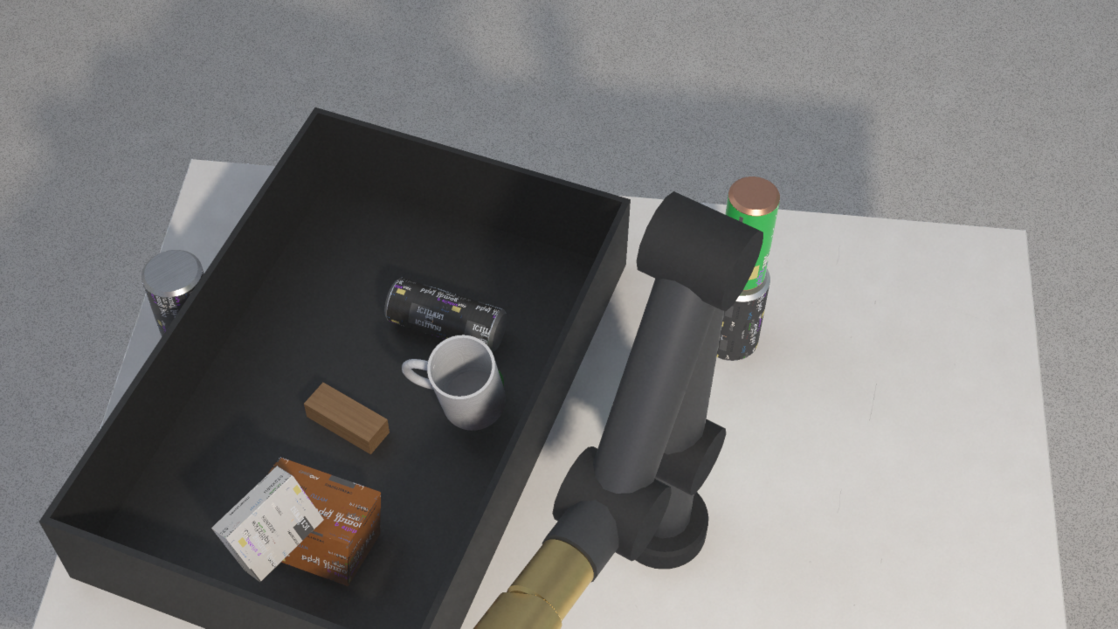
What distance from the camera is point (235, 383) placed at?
1.701 metres

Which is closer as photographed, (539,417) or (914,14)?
(539,417)

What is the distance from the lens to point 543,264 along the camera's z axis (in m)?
1.806

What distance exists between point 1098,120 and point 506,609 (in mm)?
2208

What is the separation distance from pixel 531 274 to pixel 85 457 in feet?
1.845

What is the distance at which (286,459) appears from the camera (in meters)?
1.567

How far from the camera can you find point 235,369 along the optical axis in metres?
1.712

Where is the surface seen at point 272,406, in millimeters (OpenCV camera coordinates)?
(-320, 103, 1683)

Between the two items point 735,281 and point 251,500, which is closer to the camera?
point 735,281

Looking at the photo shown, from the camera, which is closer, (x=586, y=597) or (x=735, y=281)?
(x=735, y=281)

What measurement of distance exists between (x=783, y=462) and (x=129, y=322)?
146.6 centimetres

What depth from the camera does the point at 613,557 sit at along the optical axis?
157.7 centimetres

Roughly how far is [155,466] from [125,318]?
3.705ft

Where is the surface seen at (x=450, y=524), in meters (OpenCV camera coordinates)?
(-0.116, 0.223, 1.596)

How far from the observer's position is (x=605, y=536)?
1262 millimetres

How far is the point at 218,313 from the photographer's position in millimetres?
1694

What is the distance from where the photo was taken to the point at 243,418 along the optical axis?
5.490ft
